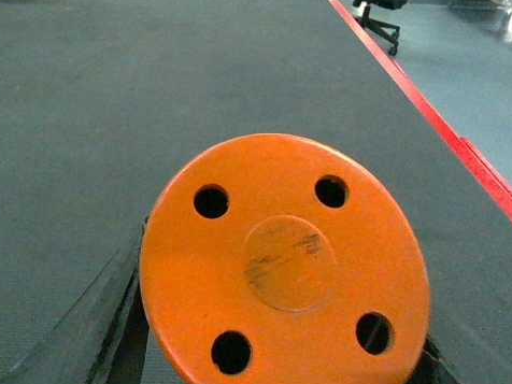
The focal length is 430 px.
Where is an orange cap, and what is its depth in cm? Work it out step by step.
Pixel: (285, 266)
Endpoints: (140, 262), (423, 262)
Size in the image = 423 - 140 = 283 px
Real size ~ 4.6 cm
Distance from the camera = focal length * real size / size in the image = 430 * 4.6 / 283 = 7.0 cm
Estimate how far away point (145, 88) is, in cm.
68.4
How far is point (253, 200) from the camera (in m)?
0.071
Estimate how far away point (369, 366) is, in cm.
6.4
